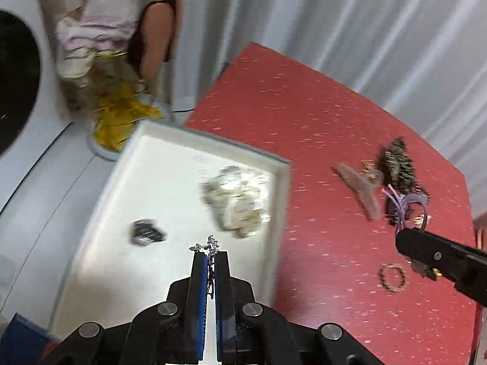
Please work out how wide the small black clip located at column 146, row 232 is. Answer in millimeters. 34 millimeters
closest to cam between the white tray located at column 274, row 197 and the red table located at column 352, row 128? the white tray
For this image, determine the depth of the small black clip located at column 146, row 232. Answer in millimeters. 262 millimeters
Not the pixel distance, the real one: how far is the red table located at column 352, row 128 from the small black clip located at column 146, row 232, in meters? 0.429 meters
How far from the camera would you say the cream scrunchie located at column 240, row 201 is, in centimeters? 26.9 centimeters
